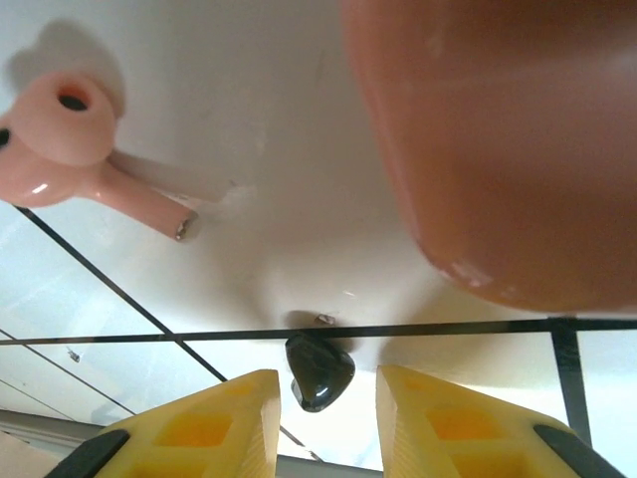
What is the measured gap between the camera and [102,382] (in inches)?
7.03

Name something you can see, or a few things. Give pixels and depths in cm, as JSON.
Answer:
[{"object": "pink earbud", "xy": [75, 139], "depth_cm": 5.2}, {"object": "large pink rounded case", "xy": [498, 149], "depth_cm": 4.6}, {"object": "black earbud", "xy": [318, 370], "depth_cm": 8.7}]

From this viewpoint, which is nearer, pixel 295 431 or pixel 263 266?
pixel 263 266

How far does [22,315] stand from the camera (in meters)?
0.141

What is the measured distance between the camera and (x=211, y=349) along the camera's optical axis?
116mm

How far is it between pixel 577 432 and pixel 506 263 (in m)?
0.066

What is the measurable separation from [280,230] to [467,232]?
0.031 meters

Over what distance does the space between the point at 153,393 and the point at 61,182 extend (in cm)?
13.8

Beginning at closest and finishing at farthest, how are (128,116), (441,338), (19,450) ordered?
(128,116)
(441,338)
(19,450)

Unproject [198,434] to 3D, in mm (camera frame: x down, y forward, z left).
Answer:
(35, 72, 22)

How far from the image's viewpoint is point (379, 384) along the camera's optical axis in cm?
8.7

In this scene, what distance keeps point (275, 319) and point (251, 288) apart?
0.012 metres

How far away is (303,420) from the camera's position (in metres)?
0.141

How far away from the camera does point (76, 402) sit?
22.8 centimetres

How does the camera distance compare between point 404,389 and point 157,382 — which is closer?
point 404,389

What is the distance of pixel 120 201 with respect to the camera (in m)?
0.065

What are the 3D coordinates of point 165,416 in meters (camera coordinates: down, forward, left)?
(0.030, 0.068, 0.027)

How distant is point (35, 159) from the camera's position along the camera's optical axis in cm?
5.3
